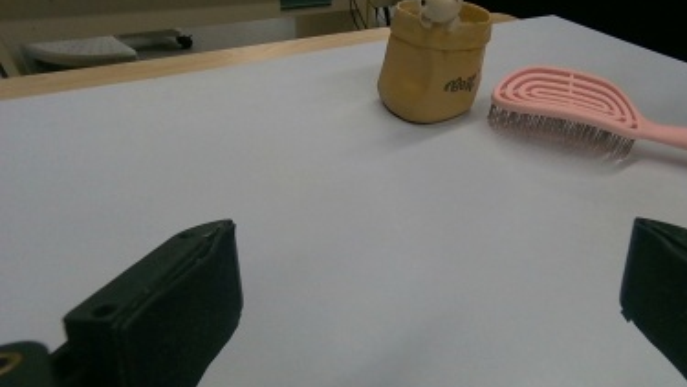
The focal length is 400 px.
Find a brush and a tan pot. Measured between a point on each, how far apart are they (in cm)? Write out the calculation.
Brush: at (559, 105), depth ≈ 30.0 cm
Tan pot: at (433, 61), depth ≈ 28.8 cm
Gap across the image ≈ 10.1 cm
Depth gap = 30.0 - 28.8 = 1.2 cm
Distance = √(gap across the image² + depth gap²) = √(10.1² + 1.2²) = 10.2 cm
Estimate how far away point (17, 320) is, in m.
0.16
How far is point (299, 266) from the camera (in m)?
0.20
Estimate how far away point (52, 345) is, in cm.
15.4
